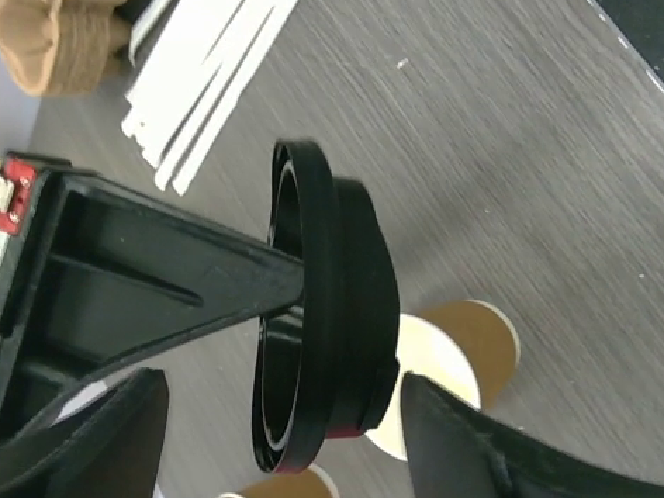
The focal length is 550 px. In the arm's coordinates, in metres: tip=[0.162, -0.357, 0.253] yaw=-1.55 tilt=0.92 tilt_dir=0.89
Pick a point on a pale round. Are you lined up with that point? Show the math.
Pale round: at (429, 353)
Spot straight below the gripper: (582, 246)
Error right in the picture ≈ -0.038 m
Error up in the picture ≈ -0.049 m
Picture right, in the arm's axes = (cos(yaw), sin(yaw)) = (cos(-1.55), sin(-1.55)) = (0.021, -1.000)
Picture up, in the arm's axes = (-sin(yaw), cos(yaw)) = (1.000, 0.021)
Move = error right * picture right + error up * picture up = -0.038 * (0.021, -1.000) + (-0.049) * (1.000, 0.021) = (-0.050, 0.037) m
Goal = tip + move = (0.162, -0.357) + (-0.050, 0.037) = (0.112, -0.320) m
Distance to move = sqrt((-0.050)^2 + 0.037^2) = 0.062 m
Lined up (within 0.02 m)? 0.062 >= 0.02, so no
